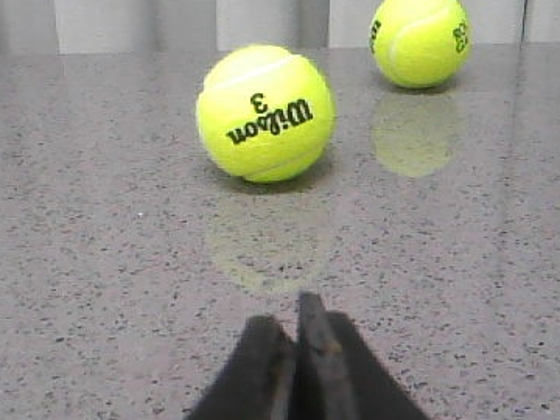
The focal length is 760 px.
### Depth reading at the surface at <198, 416>? (Unit: cm)
Roughly 8.8 cm

### What is the range offset of the surface at <399, 50> behind the surface at <543, 259>? (Unit: cm)
Roughly 19.4 cm

### If I'm looking through this camera, how far away is the surface at <189, 248>? (Unit: cm)
Roughly 34.0 cm

### What depth does the camera see the surface at <108, 262> at? (Unit: cm)
Roughly 33.3 cm

### Quick check: how far is the surface at <108, 262> from the surface at <198, 416>? (Unit: cm)
Roughly 25.3 cm

